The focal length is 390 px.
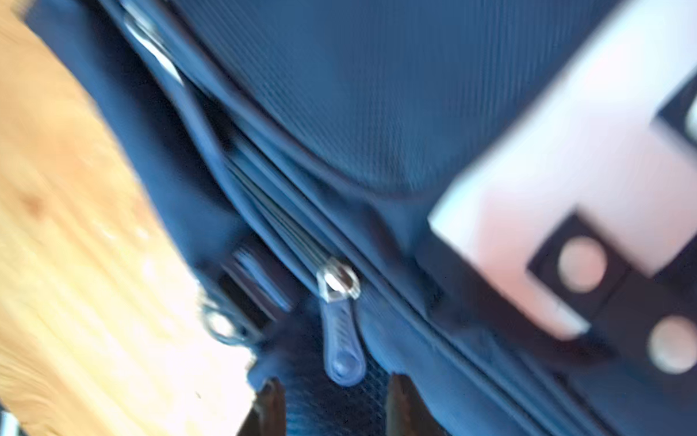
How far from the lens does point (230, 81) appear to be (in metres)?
0.11

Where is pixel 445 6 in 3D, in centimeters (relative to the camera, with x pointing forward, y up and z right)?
(11.5, 6.2, 3.0)

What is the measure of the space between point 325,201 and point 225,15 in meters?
0.06

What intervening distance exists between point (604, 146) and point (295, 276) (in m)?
0.11

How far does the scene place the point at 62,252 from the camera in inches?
9.41

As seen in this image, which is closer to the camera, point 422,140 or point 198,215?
point 422,140

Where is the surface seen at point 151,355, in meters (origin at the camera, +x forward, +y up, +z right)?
(0.233, -0.074, -0.116)

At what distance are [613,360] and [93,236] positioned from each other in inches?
10.33

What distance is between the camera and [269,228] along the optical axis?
14.3 cm

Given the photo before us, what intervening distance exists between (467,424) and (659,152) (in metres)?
0.11

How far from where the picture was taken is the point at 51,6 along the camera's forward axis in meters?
0.13

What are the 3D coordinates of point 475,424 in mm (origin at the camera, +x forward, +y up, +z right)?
(144, -67, 44)

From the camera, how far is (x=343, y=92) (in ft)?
0.38

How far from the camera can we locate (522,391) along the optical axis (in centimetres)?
13.9

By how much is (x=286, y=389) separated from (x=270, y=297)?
3.0 centimetres

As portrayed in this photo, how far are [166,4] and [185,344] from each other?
0.18 m

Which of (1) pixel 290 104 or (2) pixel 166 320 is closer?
(1) pixel 290 104

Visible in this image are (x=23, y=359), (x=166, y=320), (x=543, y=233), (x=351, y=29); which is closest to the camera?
(x=351, y=29)

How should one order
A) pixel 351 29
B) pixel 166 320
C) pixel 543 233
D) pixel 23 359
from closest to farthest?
pixel 351 29, pixel 543 233, pixel 166 320, pixel 23 359

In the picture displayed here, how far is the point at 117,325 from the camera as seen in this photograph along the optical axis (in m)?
0.24

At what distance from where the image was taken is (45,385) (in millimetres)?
254

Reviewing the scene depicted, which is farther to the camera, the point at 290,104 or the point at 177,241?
the point at 177,241

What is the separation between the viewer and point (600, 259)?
0.426 feet
